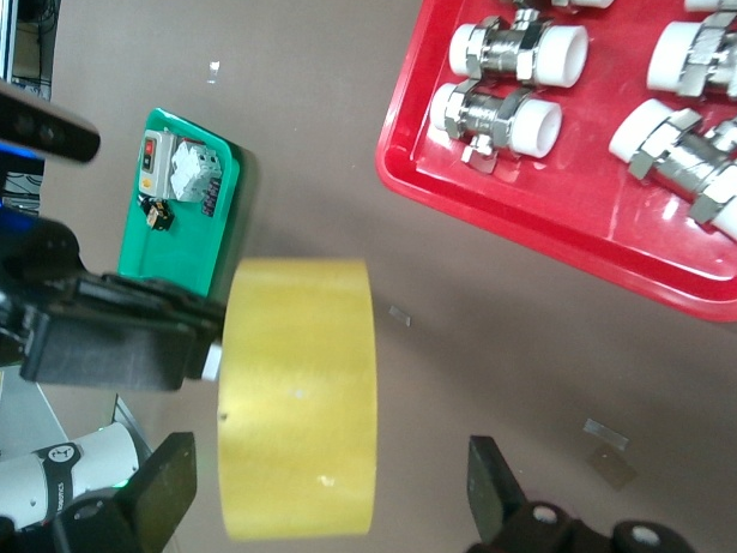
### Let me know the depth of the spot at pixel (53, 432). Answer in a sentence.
The camera is 46.3 in from the spot at pixel (53, 432).

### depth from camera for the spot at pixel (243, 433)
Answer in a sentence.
Its depth is about 6.0 in.

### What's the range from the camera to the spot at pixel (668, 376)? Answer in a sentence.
The spot at pixel (668, 376) sits about 13.0 in away.

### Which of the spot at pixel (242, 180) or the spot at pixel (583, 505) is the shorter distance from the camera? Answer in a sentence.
I'd say the spot at pixel (583, 505).

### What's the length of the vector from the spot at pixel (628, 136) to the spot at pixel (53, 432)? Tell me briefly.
Estimated: 55.2 in.

